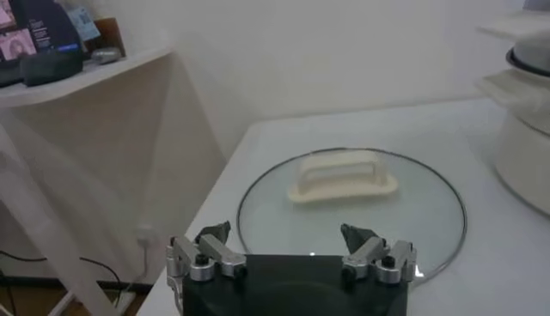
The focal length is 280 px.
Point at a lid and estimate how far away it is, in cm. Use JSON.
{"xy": [417, 215], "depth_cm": 33.5}
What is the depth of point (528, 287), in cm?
24.2
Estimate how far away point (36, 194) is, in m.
0.965
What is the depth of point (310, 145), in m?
0.534
